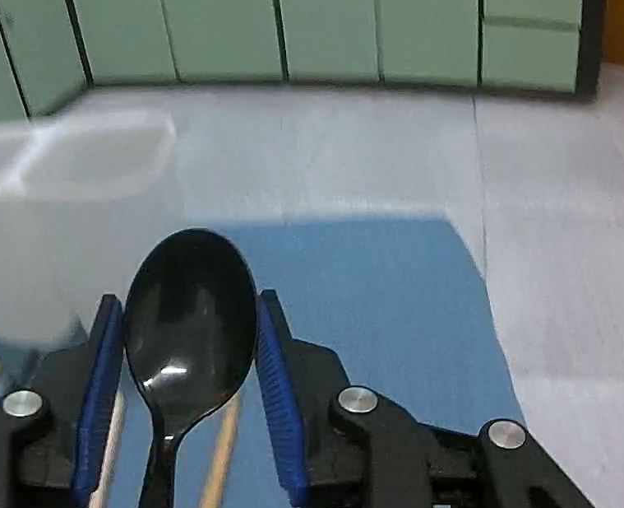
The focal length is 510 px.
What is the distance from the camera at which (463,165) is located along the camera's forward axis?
1.381m

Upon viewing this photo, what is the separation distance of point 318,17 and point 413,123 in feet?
1.653

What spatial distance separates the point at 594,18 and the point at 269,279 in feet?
5.450

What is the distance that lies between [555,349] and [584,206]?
1.627 feet

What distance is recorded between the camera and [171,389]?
0.345ft

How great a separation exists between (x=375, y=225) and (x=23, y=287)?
0.243 meters

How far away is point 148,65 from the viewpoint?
193.0cm

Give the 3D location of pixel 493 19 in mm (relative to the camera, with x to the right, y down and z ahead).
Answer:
(654, -742, 1503)

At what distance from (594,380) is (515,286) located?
0.908ft

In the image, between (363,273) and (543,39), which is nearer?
(363,273)

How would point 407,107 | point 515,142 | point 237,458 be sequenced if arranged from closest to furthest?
point 237,458, point 515,142, point 407,107

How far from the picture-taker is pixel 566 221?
1161mm

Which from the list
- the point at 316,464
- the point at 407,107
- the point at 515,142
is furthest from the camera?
the point at 407,107

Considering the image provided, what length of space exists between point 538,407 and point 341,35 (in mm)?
1381

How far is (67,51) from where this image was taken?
1853mm

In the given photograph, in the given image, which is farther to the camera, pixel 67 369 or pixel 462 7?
pixel 462 7

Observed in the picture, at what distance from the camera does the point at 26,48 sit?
5.261 feet

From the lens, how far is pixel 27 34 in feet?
5.219

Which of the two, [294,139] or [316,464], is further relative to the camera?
[294,139]

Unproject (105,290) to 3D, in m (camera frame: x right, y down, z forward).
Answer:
(-0.099, 0.019, 0.233)

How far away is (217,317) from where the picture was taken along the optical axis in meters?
0.112

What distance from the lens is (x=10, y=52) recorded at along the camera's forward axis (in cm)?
152.8

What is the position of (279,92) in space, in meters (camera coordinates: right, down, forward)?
(-0.115, -0.612, 1.866)
